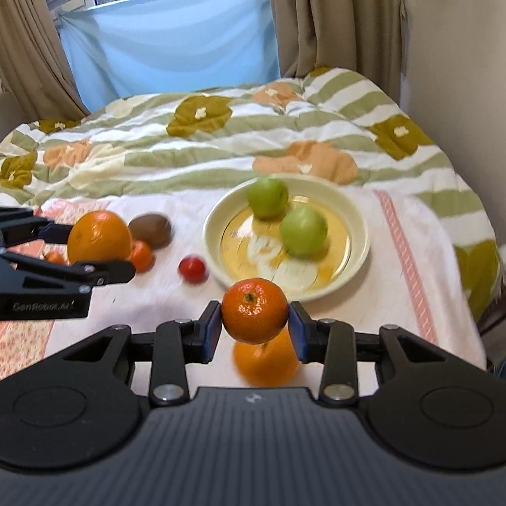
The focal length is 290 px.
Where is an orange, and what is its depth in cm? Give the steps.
Position in the image: (253, 308)
Endpoints: (254, 278), (254, 344)
Apparent size = 344 - 278 = 66 px
Actual size ≈ 3.2 cm
Distance from the camera = focal length * actual size / apparent size = 290 * 3.2 / 66 = 14.1 cm
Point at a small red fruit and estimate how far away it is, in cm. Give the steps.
Position in the image: (191, 269)
Endpoints: (183, 259), (204, 280)
Apparent size = sqrt((204 - 183)^2 + (280 - 259)^2) = 30 px
Actual size ≈ 3.6 cm
Distance from the camera = focal length * actual size / apparent size = 290 * 3.6 / 30 = 34.8 cm
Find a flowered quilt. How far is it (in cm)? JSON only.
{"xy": [329, 123], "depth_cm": 83.7}
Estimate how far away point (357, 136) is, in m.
0.787
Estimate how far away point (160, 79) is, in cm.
135.7
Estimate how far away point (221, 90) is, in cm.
119.3
